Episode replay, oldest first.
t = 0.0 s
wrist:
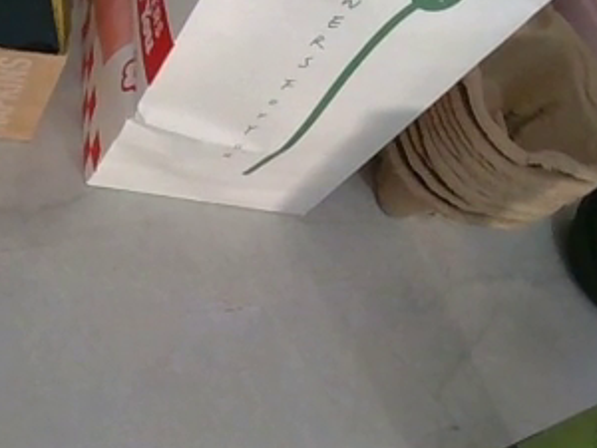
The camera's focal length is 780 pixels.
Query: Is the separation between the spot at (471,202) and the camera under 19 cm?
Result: No
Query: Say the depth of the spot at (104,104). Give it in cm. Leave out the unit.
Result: 31.9
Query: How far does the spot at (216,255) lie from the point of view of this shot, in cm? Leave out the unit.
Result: 35.1
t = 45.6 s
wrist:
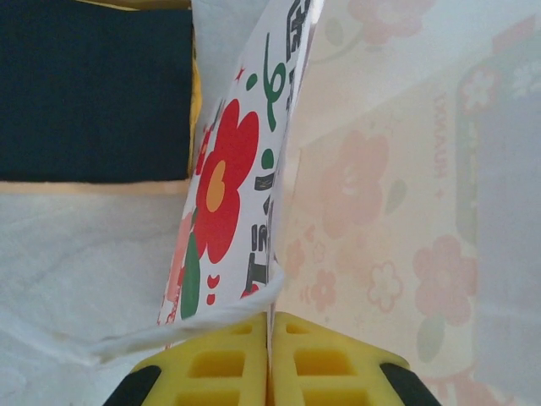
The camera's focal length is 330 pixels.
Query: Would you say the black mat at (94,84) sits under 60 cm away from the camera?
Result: Yes
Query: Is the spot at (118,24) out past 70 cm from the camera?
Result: No
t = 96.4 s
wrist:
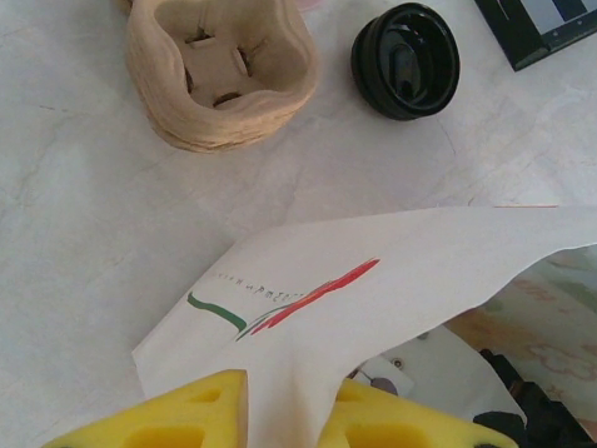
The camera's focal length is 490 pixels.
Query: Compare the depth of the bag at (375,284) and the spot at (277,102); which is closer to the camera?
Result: bag at (375,284)
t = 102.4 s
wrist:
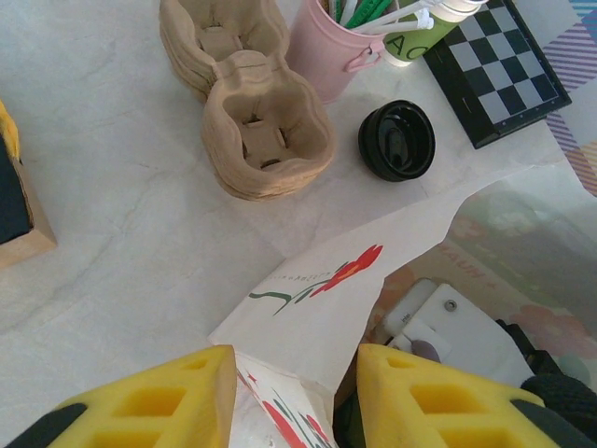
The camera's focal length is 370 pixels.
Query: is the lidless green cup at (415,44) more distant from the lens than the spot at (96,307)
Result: Yes
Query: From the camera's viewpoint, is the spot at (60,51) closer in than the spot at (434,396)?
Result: No
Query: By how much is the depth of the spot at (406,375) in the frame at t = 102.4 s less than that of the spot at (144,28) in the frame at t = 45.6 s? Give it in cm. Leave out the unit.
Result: 27.6
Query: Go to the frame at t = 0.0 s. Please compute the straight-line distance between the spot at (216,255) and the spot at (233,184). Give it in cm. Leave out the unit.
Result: 3.3
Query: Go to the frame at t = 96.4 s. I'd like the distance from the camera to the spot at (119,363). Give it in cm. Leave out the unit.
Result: 30.6
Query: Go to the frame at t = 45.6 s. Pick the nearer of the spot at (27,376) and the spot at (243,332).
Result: spot at (243,332)
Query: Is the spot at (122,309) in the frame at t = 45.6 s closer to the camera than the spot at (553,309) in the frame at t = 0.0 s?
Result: Yes
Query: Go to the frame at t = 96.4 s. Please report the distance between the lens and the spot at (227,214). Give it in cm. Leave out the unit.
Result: 35.3
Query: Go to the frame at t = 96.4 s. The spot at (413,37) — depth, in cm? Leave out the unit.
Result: 41.3
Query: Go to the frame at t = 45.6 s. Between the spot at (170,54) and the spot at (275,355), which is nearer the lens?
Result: spot at (275,355)
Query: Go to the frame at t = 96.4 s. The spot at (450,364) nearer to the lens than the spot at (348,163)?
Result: Yes
